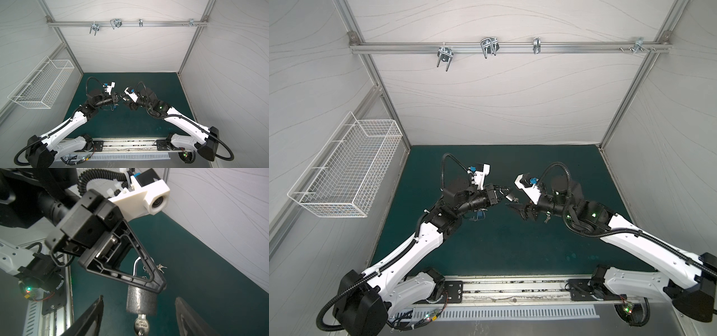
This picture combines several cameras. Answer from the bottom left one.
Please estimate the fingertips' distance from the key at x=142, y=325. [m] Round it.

0.02 m

